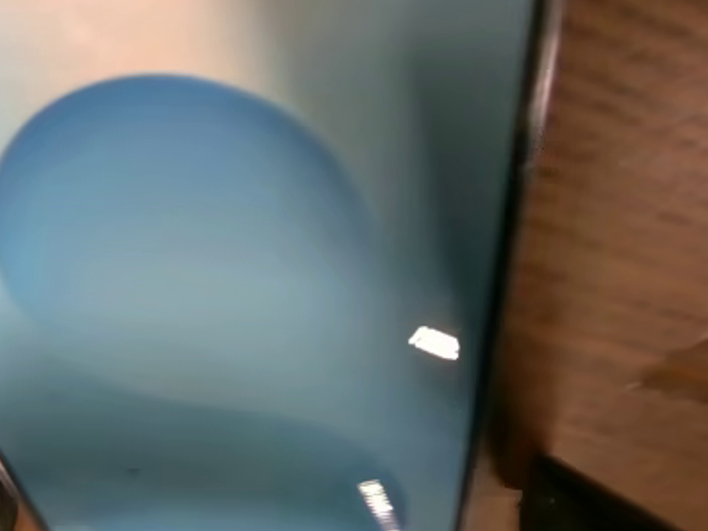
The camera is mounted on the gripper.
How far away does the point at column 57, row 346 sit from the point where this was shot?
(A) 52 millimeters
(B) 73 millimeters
B
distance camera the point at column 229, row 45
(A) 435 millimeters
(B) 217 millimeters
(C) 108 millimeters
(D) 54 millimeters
D
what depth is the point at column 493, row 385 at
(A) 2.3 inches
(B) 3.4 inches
B
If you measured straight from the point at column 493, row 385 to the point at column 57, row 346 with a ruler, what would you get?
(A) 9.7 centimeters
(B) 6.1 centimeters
B
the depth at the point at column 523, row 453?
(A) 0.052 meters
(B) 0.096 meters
B
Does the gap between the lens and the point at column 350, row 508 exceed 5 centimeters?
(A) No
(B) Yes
B
